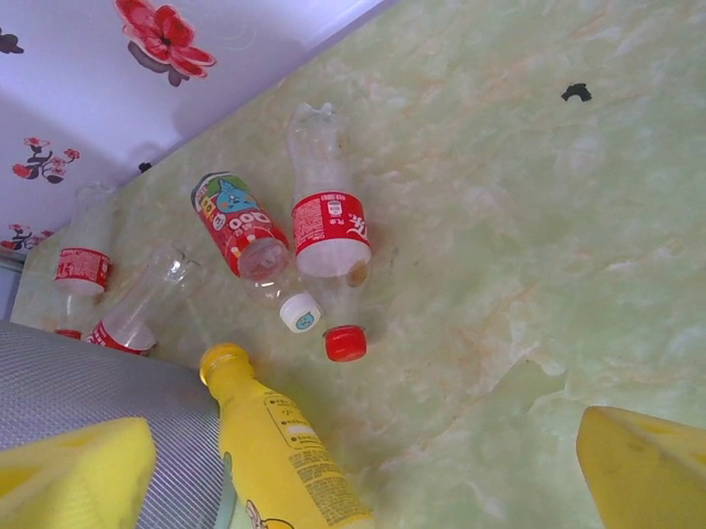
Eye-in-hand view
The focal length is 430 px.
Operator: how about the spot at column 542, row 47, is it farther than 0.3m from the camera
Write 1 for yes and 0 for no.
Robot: 1
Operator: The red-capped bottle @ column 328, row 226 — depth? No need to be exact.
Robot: 0.33m
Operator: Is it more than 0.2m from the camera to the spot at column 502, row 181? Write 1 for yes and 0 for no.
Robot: 1
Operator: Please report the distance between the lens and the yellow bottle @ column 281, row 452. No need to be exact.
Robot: 0.28m
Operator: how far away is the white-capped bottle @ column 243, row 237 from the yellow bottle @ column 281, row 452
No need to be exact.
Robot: 0.19m
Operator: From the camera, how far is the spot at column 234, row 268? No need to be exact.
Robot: 0.39m
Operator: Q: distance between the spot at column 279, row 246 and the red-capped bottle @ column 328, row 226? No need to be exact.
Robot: 0.08m
